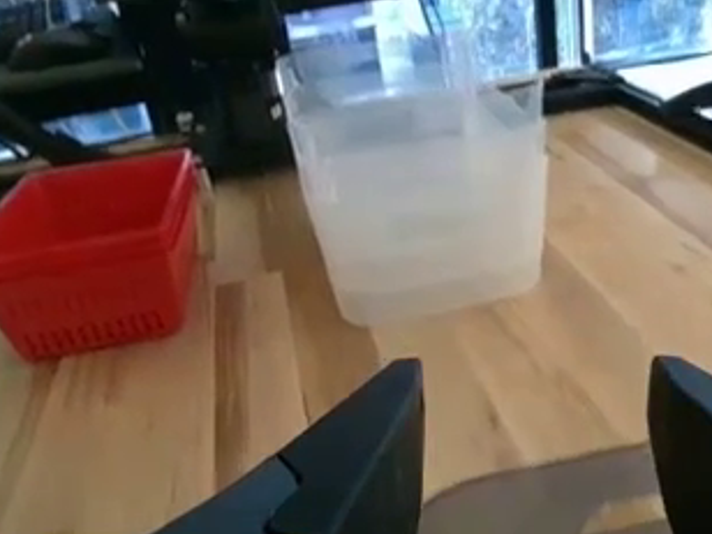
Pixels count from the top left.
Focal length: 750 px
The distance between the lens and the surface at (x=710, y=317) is 37.8 centimeters.
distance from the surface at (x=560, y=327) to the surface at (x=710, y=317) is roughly 8.0 centimeters
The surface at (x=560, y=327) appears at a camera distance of 39.3 centimeters.
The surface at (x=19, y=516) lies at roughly 33.1 centimeters from the camera.
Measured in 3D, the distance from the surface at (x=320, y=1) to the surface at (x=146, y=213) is 53.5 centimeters.
